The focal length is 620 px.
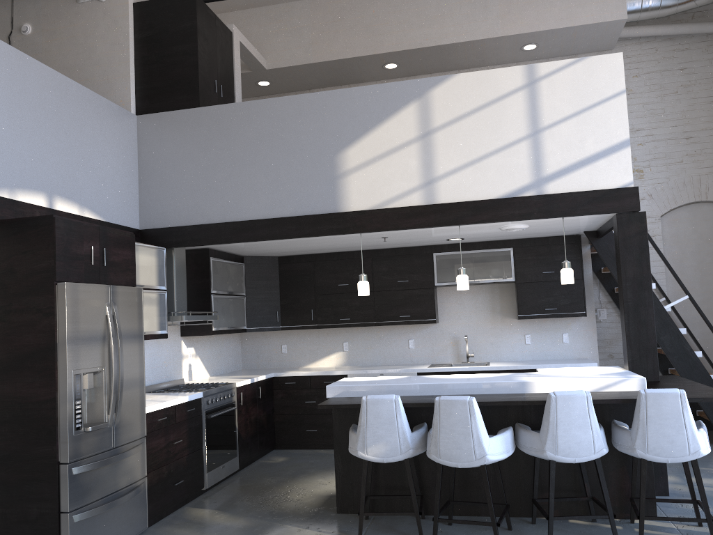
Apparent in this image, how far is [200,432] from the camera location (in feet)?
17.6

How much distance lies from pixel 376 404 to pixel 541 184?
2.31 m

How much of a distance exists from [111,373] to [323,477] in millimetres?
2454

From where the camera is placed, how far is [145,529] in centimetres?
443

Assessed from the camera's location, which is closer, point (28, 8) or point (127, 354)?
point (127, 354)

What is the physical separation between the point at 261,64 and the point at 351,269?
2728 millimetres

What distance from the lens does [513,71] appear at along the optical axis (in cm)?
515

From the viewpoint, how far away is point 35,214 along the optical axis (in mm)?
4449

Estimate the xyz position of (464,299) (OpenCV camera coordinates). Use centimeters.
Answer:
(129, 27, 742)

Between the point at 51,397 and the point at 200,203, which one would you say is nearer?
the point at 51,397

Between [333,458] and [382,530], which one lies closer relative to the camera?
[382,530]

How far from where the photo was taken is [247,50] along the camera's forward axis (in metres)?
7.12

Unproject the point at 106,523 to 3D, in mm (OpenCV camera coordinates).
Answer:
(-1612, 1591, 3988)

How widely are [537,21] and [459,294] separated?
10.6 ft

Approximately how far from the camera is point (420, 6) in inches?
287

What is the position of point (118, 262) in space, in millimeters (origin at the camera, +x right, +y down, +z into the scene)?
(-1699, -100, 4410)

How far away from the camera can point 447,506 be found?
421cm

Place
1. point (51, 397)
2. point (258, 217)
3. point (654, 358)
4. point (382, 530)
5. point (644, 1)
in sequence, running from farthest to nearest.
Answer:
1. point (644, 1)
2. point (258, 217)
3. point (654, 358)
4. point (382, 530)
5. point (51, 397)

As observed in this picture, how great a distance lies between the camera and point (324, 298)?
293 inches

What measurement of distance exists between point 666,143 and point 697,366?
9.01 ft

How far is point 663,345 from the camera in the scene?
6398 millimetres

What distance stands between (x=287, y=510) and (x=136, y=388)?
59.1 inches

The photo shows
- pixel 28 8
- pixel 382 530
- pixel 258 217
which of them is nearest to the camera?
pixel 382 530
